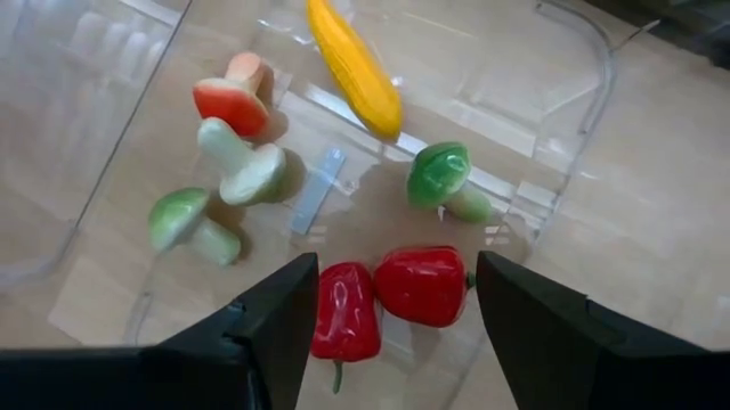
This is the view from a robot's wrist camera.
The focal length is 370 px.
- Measure how far the spot at pixel (597, 286) and the spot at pixel (476, 180) are from each other. I need it in centimetres.
- The segment joining the spot at pixel (597, 286) and the spot at pixel (476, 180) has a length of 6.6 centimetres.
- Range to the yellow corn cob @ (356, 66)? I need it in centimetres.
- The z-distance from the camera to the yellow corn cob @ (356, 66) is 14.2 centimetres.
- camera to the spot at pixel (476, 180) distance pls
I need it in centimetres.
- The spot at pixel (476, 180) has a depth from the camera of 15.6 centimetres.
- How far from the camera would you say the spot at pixel (597, 286) is? I need it in centimetres.
- In this image, the depth of the spot at pixel (597, 286) is roughly 15.2 centimetres.
- Distance of the yellow corn cob @ (356, 66) relative to the spot at pixel (559, 173)? I need it in centimetres.
- The yellow corn cob @ (356, 66) lies at a distance from the spot at pixel (559, 173) of about 9.3 centimetres.
